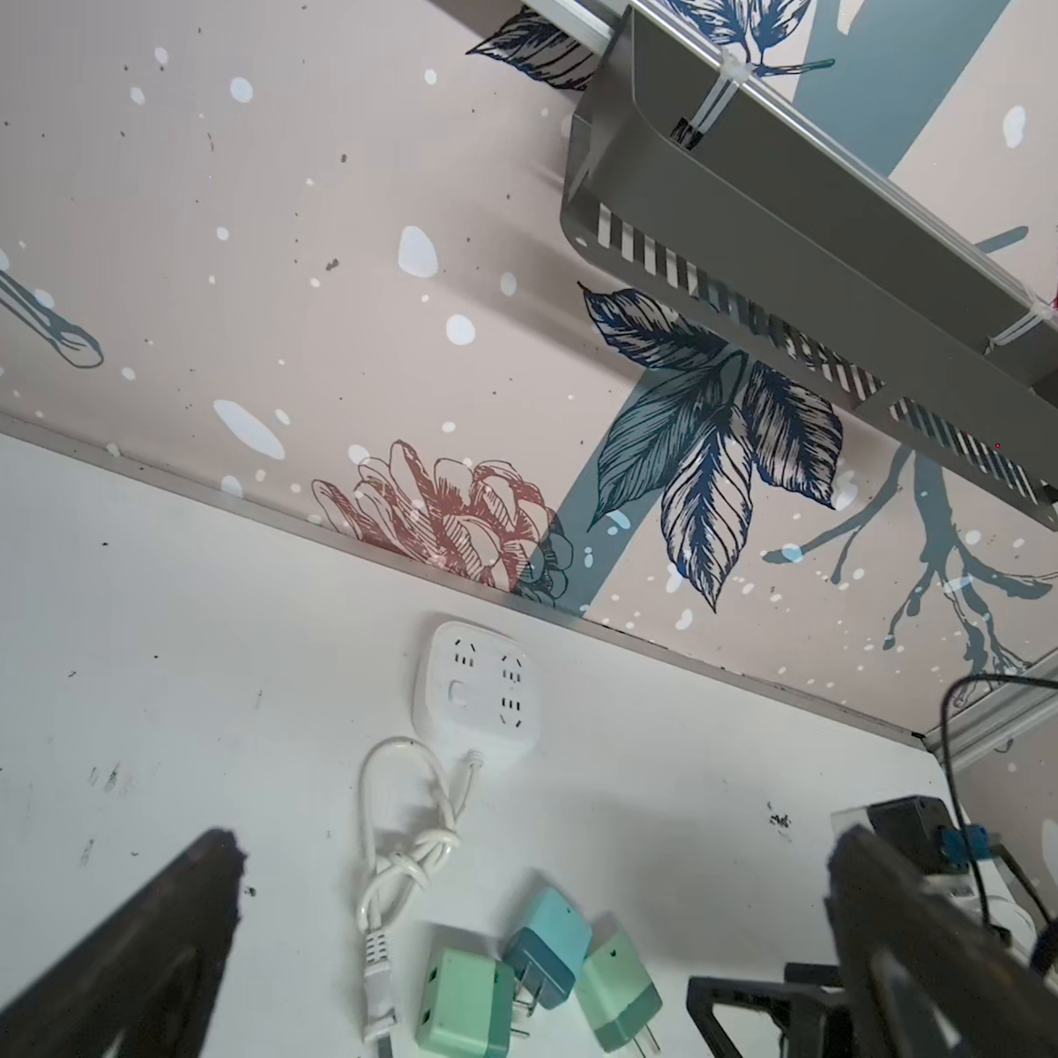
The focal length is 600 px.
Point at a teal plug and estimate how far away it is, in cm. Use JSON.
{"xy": [619, 997], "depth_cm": 36.1}
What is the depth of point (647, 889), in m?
0.451
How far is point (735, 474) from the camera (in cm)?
56.6
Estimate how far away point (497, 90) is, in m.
0.377
